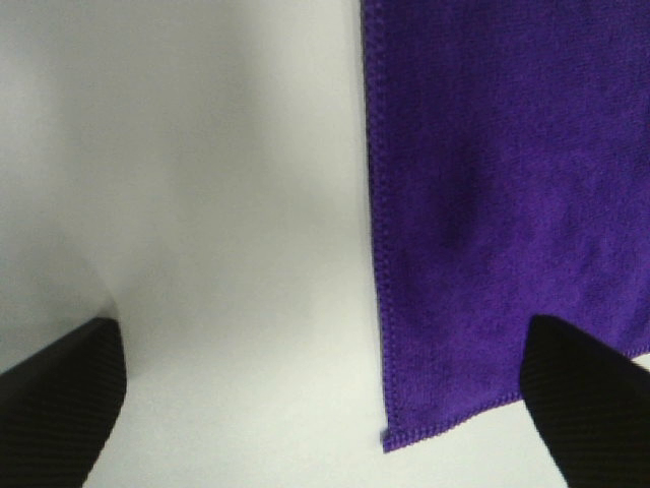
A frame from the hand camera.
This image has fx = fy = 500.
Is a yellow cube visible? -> No.
